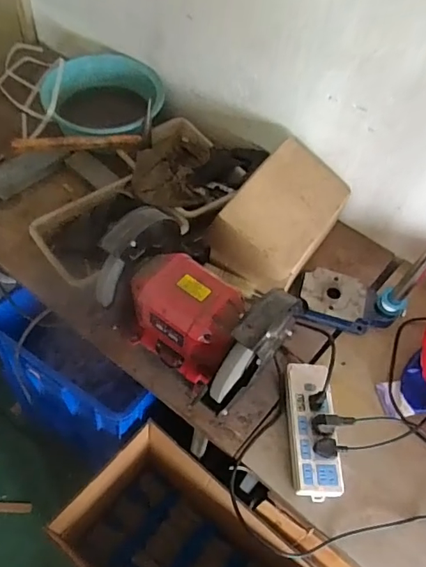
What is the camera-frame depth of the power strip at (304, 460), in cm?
84.2
